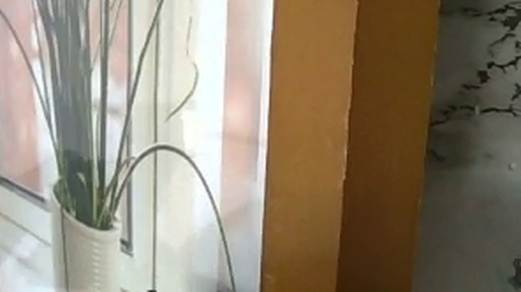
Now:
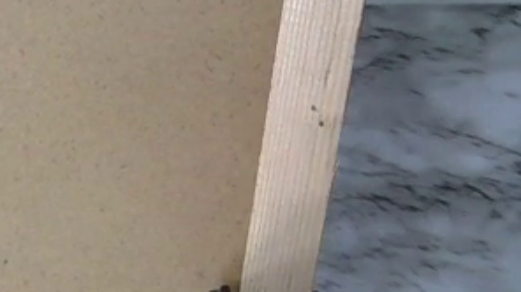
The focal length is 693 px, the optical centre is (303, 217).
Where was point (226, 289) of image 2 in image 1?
moved
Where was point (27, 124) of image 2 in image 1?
out of view
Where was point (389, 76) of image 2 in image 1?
hidden
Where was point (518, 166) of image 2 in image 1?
hidden
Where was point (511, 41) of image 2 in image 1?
out of view
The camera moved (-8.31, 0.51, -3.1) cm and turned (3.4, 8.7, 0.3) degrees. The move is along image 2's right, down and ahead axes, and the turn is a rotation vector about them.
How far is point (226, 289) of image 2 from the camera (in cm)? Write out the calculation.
Match in image 1: it moved, so can't triangulate
Estimated depth ~ 14.9 cm
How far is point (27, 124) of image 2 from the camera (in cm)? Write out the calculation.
Match in image 1: out of view, so can't triangulate
Estimated depth ~ 14.7 cm
